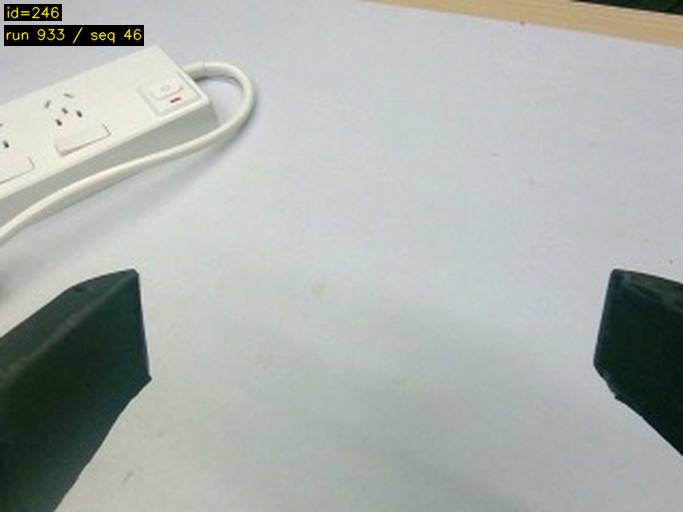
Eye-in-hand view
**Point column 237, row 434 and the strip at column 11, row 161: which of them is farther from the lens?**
strip at column 11, row 161

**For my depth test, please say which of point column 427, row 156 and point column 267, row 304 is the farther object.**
point column 427, row 156

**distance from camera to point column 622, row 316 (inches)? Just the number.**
3.4

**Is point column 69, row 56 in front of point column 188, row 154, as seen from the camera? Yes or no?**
no

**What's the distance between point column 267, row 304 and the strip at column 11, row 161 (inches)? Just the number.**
6.8

